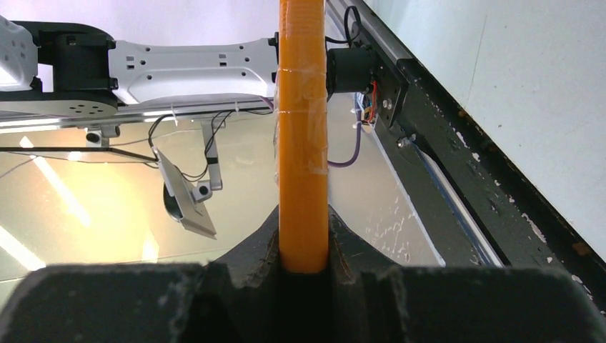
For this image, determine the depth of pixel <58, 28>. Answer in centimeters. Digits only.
33.4
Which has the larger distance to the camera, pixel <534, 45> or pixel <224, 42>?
pixel <224, 42>
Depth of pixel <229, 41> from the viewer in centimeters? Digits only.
69.4
